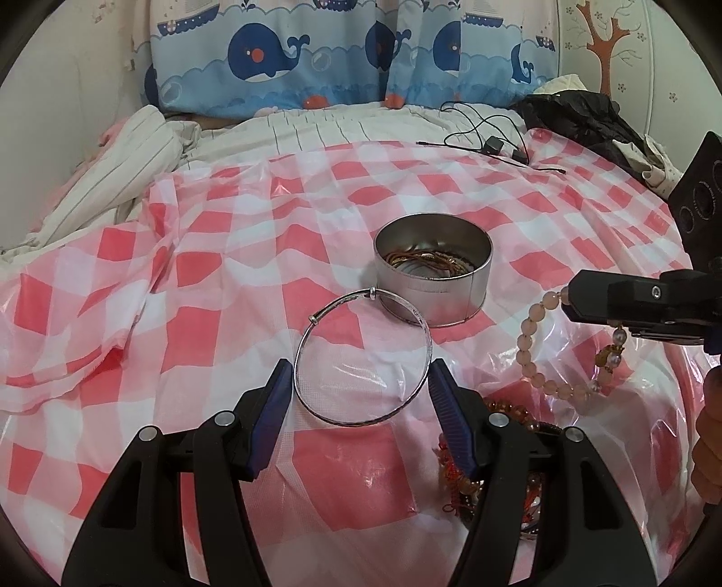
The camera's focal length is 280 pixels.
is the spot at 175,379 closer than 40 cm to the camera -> yes
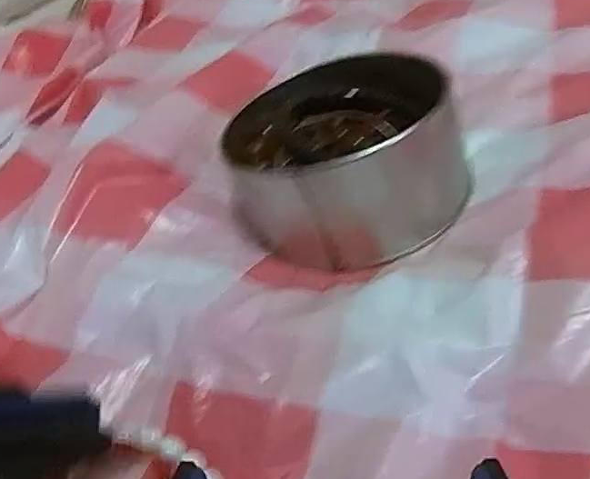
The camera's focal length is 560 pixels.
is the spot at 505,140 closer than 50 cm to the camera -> yes
